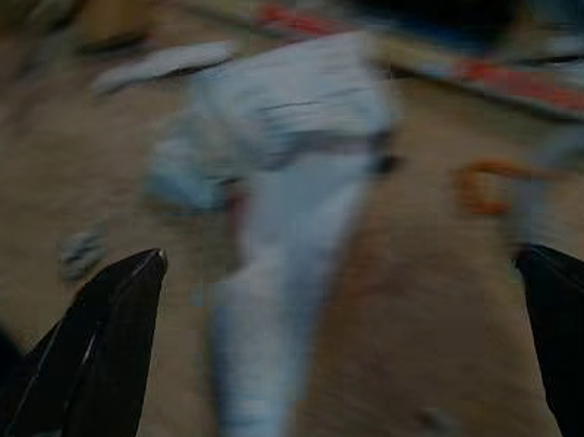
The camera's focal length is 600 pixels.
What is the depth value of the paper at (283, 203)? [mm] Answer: That's 212 mm.
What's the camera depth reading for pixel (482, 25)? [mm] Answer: Roughly 225 mm.
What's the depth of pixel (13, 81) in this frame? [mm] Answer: It's 296 mm away.
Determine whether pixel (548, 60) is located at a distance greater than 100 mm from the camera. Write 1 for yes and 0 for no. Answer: 1
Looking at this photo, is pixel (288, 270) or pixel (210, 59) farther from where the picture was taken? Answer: Pixel (210, 59) is the farther one.
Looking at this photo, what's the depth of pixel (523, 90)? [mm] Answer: 210 mm from the camera.
